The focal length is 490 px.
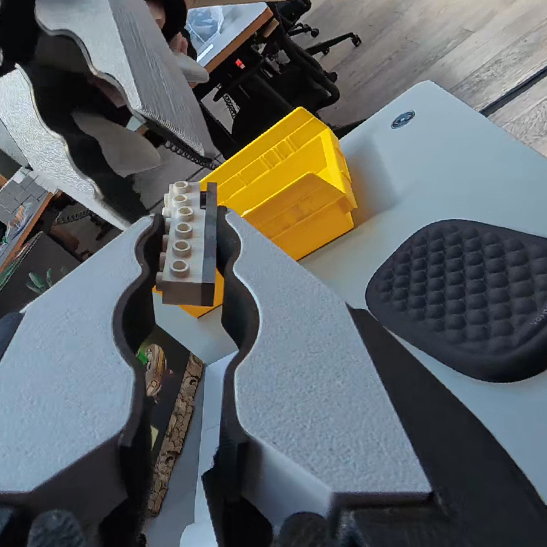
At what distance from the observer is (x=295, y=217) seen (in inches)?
23.55

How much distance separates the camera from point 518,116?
1.83 m

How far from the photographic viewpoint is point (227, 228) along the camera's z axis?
12.5 cm

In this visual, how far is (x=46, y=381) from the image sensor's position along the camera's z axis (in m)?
0.07

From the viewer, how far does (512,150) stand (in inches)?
21.39

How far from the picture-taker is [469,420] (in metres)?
0.08

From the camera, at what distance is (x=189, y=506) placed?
476 mm

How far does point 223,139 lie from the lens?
188.4 cm

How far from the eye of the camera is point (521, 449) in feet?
1.14
